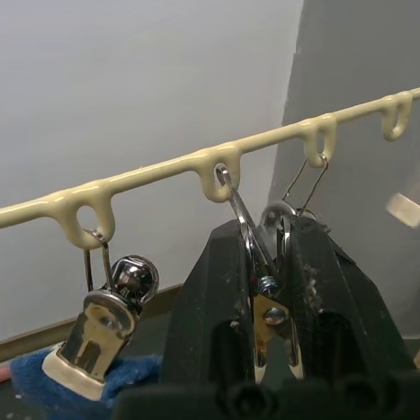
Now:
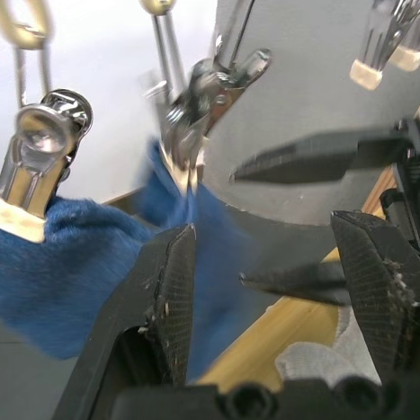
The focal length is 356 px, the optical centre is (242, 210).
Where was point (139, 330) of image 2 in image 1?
on the gripper
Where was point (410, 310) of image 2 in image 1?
on the gripper
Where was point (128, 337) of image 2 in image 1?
on the gripper
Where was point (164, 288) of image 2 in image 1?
on the gripper
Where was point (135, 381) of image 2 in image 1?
on the gripper
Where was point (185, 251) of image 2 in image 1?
on the gripper
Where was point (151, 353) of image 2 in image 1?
on the gripper
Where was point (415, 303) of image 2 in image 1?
on the gripper
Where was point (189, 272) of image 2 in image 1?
on the gripper
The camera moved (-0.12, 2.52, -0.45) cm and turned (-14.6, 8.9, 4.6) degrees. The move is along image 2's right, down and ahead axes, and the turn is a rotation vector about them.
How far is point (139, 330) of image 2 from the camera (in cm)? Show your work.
Same point in image 1: it moves with the camera, so can't triangulate
Depth: about 6.4 cm
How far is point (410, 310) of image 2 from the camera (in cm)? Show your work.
Same point in image 1: it moves with the camera, so can't triangulate
Depth: about 6.4 cm
